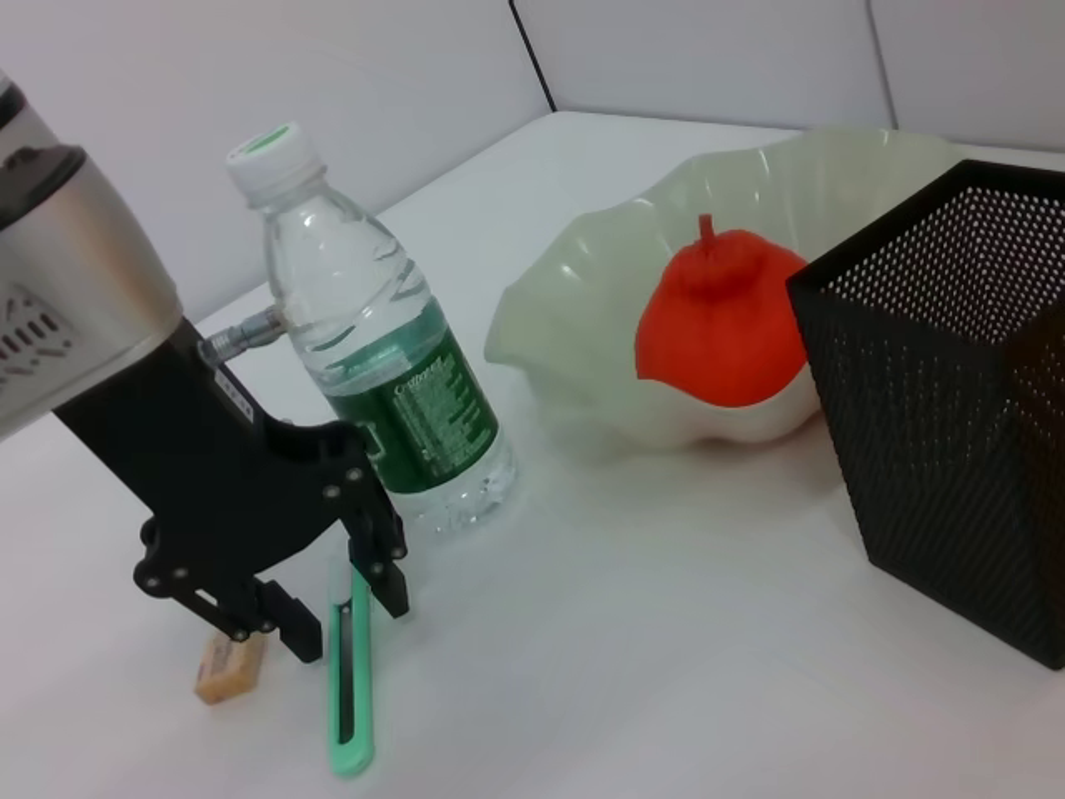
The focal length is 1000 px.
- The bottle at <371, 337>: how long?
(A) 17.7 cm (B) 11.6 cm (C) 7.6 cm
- A
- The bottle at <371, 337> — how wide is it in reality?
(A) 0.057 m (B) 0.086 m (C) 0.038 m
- A
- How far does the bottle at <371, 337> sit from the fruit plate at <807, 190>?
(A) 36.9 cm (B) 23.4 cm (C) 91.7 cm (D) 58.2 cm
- B
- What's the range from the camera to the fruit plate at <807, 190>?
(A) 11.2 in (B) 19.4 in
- B
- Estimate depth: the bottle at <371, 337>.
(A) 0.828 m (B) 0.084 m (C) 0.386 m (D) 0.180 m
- C
